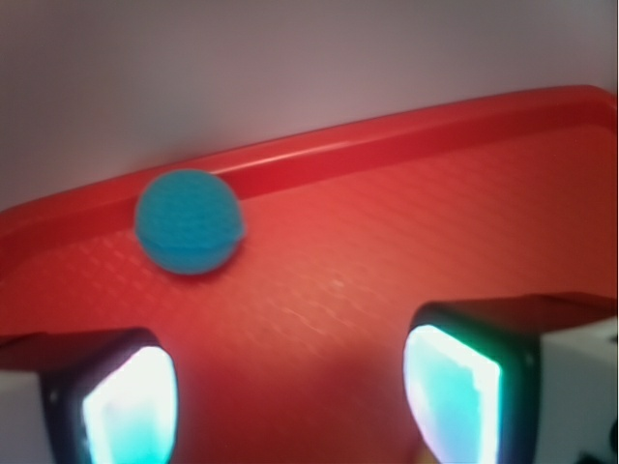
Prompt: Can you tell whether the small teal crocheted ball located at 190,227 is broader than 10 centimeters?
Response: No.

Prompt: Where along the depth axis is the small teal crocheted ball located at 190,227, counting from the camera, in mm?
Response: 126

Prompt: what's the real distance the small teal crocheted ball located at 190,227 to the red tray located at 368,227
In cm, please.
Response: 8.2

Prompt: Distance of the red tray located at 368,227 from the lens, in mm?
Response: 154

